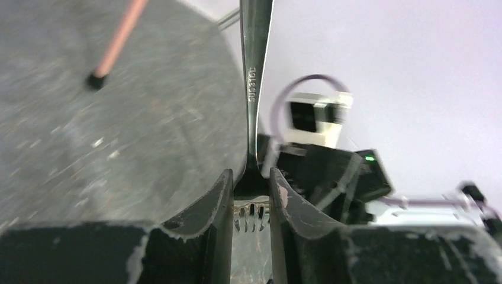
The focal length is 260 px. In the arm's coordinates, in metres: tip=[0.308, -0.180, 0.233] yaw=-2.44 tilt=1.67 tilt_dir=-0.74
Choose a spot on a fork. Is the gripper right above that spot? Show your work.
Fork: pixel (256, 70)
Going straight down, the gripper lands at: (251, 174)
Offset right in the image ≈ -0.046 m
Offset up in the image ≈ 0.012 m
Image right, in the arm's axes = (cos(yaw), sin(yaw)) = (cos(-2.44), sin(-2.44)) = (-0.764, -0.645)
Image up, in the arm's axes = (-sin(yaw), cos(yaw)) = (0.645, -0.764)
Move = offset right × image right + offset up × image up = -0.046 × (-0.764, -0.645) + 0.012 × (0.645, -0.764) = (0.043, 0.021) m
New position = tip + move = (0.308, -0.180) + (0.043, 0.021) = (0.351, -0.159) m
Distance to move = √(0.043² + 0.021²) = 0.048 m
Lined up (within 0.02 m)? 0.048 ≥ 0.02, so no
